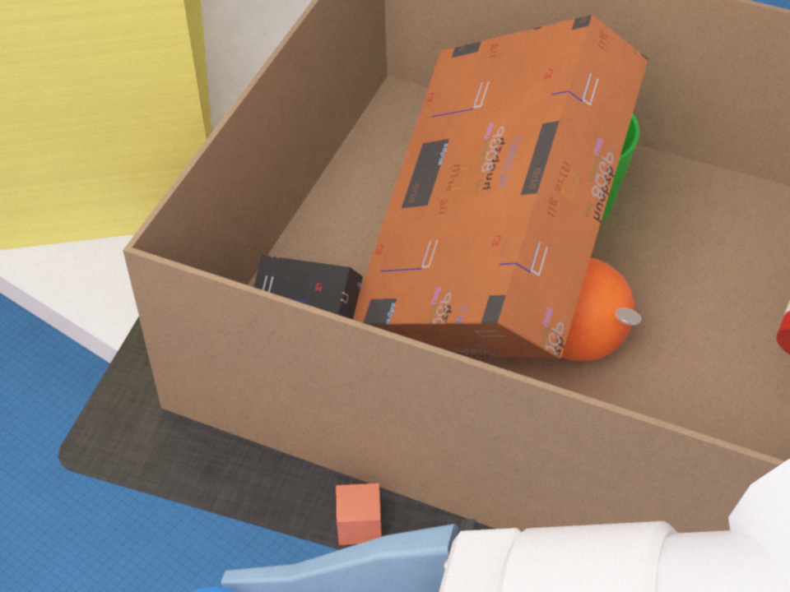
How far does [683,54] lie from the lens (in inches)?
44.21

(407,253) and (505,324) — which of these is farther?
(407,253)

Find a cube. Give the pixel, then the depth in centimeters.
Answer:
(358, 513), 94.8 centimeters

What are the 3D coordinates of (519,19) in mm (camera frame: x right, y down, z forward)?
(101, -225, 1165)

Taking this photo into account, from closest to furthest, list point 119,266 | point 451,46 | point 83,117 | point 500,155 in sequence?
1. point 500,155
2. point 83,117
3. point 119,266
4. point 451,46

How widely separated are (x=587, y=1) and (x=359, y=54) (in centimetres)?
19.6

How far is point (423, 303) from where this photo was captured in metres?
0.976

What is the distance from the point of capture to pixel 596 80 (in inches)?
38.17

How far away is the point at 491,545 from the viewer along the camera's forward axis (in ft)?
1.645

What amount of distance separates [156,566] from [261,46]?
2.930 feet

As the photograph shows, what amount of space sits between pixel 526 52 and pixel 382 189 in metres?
0.219

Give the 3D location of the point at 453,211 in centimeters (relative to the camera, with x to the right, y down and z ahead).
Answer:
(4.1, -5.8, 99.4)

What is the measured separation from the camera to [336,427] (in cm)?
96.2

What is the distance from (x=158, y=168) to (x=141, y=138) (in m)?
0.033

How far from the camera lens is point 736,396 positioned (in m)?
1.035

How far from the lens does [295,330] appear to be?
35.43 inches

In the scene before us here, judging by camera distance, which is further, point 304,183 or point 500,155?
point 304,183

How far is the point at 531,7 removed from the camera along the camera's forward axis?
3.779ft
